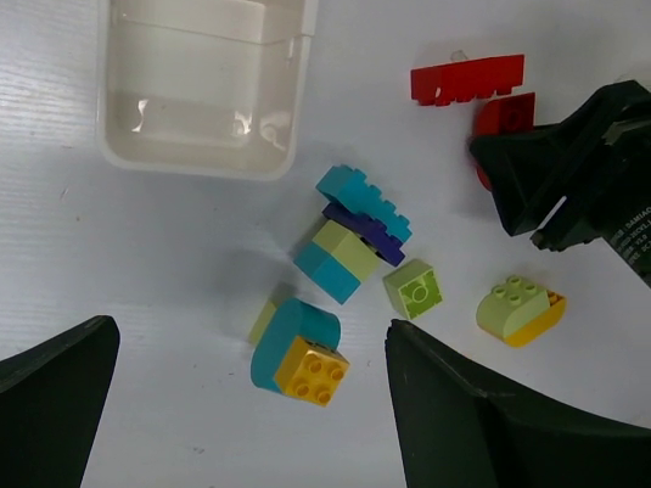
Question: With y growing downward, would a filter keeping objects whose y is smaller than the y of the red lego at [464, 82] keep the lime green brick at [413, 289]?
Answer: No

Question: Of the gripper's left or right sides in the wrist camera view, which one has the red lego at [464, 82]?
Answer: Right

